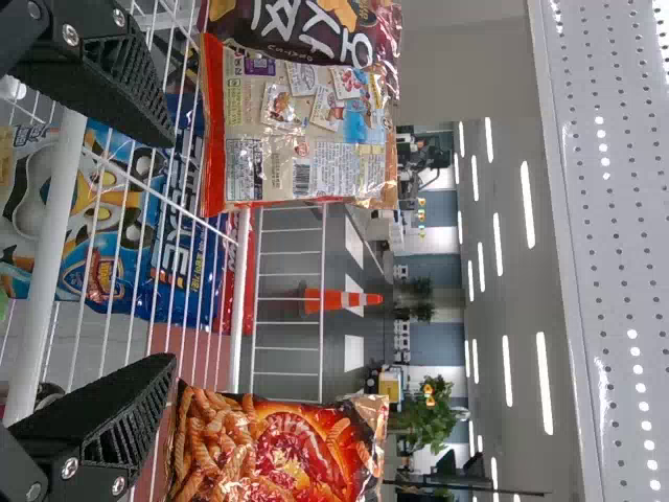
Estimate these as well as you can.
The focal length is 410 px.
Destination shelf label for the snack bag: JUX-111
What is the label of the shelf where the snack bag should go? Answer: The snack bag should go to the shelf labeled JUX-111.
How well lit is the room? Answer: Brightly lit by ceiling lights.
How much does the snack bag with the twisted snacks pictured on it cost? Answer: The photo doesn't show a price for that bag, so I can't tell.
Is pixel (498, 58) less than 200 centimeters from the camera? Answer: yes
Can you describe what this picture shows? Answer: A sideways view from a gripper shows snack bags on white wire shelving, with a traffic cone, plants and rows of ceiling lights in a large room behind.
